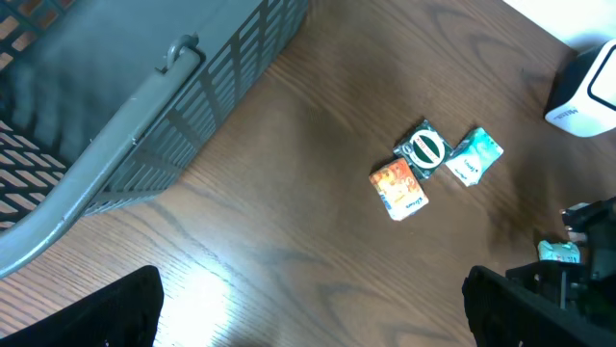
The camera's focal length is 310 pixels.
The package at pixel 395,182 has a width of 55 millimeters.
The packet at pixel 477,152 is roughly 50 millimeters across.
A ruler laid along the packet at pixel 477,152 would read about 76 millimeters.
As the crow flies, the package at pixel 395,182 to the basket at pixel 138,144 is 330 millimeters.
